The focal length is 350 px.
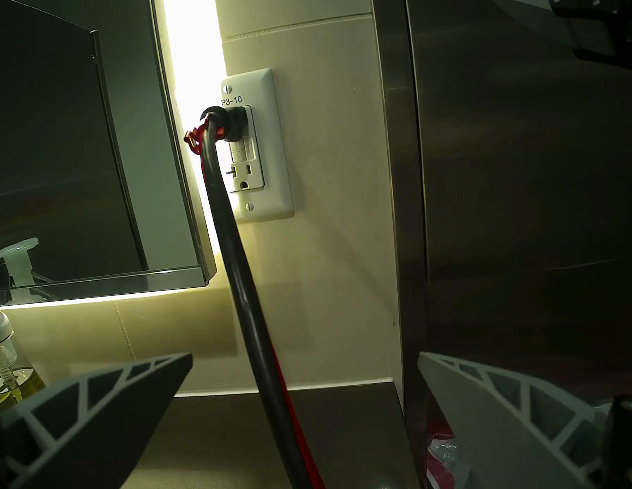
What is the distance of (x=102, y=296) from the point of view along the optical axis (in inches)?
10.34

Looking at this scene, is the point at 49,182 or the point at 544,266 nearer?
the point at 49,182

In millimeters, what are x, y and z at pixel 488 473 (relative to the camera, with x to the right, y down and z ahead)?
(41, 53, 72)

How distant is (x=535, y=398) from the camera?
70 mm

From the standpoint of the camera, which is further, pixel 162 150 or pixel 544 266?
pixel 544 266

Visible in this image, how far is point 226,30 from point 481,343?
367 mm

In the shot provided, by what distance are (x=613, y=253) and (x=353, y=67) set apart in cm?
30.2

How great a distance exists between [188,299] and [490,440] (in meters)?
0.30

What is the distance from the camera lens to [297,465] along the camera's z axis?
0.375 ft

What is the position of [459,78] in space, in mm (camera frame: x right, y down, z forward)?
(115, -133, 266)

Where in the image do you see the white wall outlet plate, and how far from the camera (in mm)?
(256, 149), 281 mm

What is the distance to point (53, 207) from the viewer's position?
10.08 inches

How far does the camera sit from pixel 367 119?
281 millimetres

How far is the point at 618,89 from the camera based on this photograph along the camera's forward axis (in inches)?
10.28

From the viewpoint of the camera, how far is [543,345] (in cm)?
33.2

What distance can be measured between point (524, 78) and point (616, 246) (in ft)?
0.62

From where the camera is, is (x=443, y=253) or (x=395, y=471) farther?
(x=443, y=253)

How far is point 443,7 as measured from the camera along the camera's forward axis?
25.3 cm
